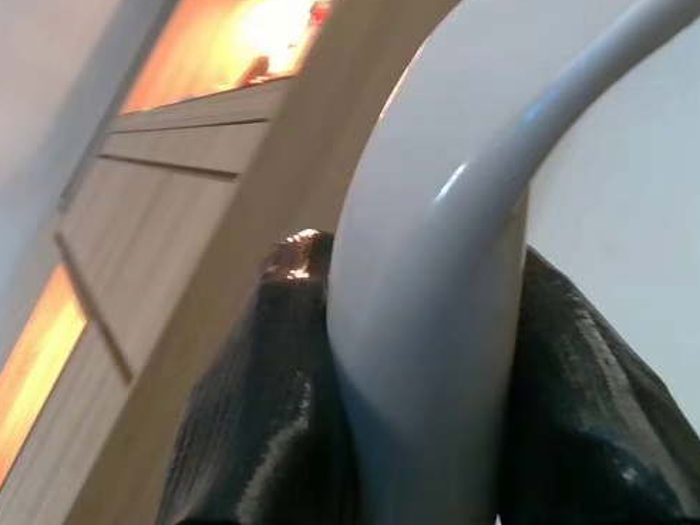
distance camera pixel (410,501)
Answer in cm. Round it.
Answer: 7 cm
please estimate depth for pixel (362,426)
Answer in cm. Round it.
Answer: 6 cm
At what distance from the camera does pixel (481,446) appear? Answer in cm. Round it.
Answer: 6 cm
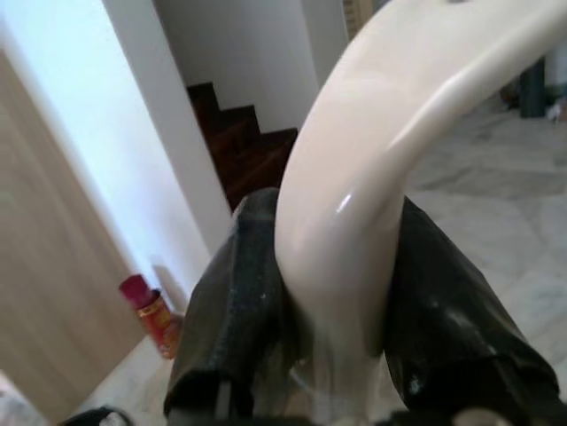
distance camera pixel (135,42)
Answer in cm. Round it.
Answer: 84 cm
please estimate depth for pixel (280,259)
Answer in cm. Round it.
Answer: 6 cm
At what distance from the camera does pixel (520,380) appear? Answer in cm. Round it.
Answer: 7 cm
